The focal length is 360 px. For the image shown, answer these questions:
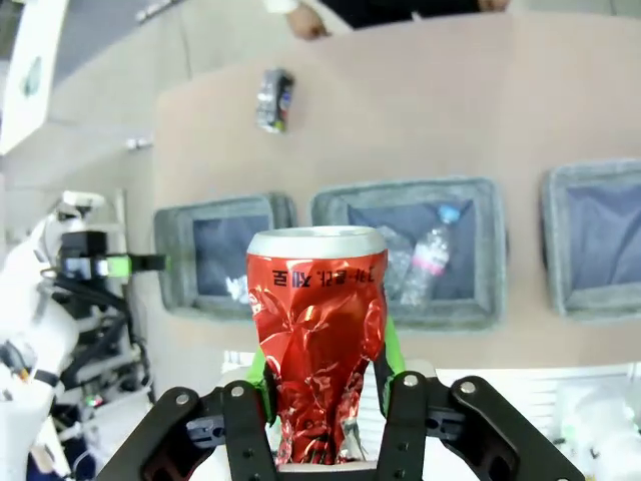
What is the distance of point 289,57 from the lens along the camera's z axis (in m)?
0.636

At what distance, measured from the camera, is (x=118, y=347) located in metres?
1.933

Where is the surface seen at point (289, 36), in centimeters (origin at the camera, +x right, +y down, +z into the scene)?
(-14.2, -106.2, 160.1)

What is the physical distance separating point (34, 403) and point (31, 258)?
0.240 metres

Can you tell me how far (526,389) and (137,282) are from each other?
7.094 feet

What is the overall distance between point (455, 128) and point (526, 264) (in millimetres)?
242

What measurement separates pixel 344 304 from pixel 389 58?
57.9cm

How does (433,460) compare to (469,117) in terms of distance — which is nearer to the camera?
(469,117)

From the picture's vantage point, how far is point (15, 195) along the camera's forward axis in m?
2.988

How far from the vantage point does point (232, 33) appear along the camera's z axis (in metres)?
1.744

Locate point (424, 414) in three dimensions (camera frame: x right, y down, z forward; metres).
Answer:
(0.029, 0.045, 0.091)

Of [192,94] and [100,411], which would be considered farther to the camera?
[100,411]

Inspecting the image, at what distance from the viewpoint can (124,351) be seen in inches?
77.62

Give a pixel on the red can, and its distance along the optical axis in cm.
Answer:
[318,340], 11.4 cm

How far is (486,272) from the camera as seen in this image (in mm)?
524

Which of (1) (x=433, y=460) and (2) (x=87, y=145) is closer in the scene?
(1) (x=433, y=460)

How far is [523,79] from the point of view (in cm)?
47.9

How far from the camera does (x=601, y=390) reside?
56.3 centimetres
